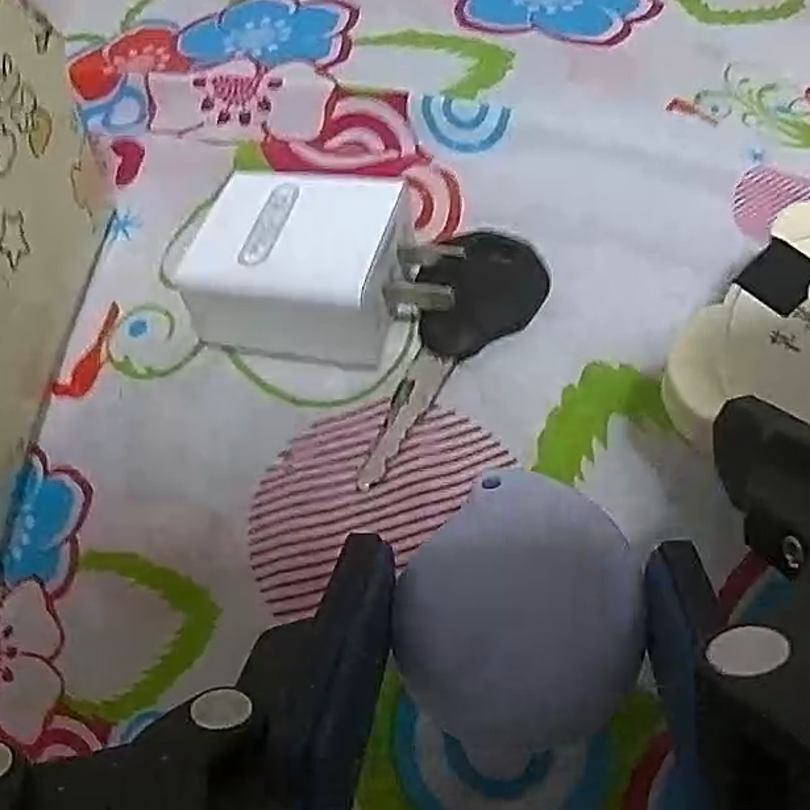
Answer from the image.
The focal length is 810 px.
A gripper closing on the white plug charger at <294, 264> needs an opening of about 5.0 cm.
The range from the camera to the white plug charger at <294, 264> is 16.7 cm.
